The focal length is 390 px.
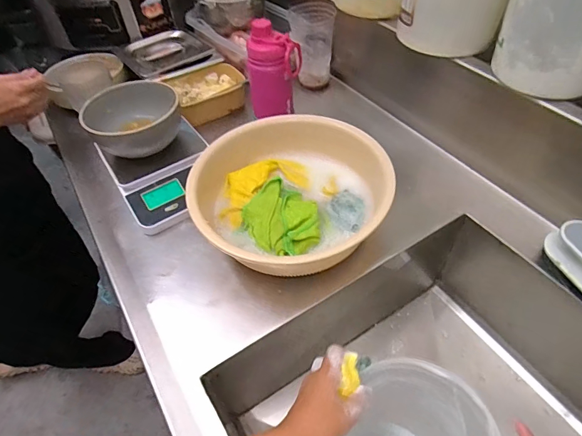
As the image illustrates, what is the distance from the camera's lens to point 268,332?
1.582 feet

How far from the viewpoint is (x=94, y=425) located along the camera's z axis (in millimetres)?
1281

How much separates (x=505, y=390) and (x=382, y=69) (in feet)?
2.169

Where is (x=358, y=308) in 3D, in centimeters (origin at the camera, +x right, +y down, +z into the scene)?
(10.5, 14.2, 61.0)

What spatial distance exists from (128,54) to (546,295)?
0.932 m

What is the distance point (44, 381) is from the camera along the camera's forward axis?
137.2 cm

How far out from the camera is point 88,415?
1306 millimetres

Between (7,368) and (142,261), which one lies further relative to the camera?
(7,368)

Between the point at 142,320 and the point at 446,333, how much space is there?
1.620 feet

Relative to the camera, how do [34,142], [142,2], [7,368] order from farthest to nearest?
1. [7,368]
2. [34,142]
3. [142,2]

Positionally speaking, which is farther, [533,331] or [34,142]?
[34,142]

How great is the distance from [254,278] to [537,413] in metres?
0.477

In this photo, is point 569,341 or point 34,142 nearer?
point 569,341

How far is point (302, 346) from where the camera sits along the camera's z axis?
1.834 feet

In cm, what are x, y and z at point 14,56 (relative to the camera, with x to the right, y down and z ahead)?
(-80.1, -46.7, 114.5)

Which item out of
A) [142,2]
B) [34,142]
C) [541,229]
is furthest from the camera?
[34,142]

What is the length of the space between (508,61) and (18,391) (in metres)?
1.665

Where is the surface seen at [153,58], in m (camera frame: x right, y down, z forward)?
(-0.304, -0.352, 0.870)

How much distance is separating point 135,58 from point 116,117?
31.9cm

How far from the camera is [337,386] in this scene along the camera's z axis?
0.392 metres

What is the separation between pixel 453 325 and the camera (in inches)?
26.27

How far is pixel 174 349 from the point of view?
0.470 meters

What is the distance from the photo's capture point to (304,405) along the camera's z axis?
1.205 feet
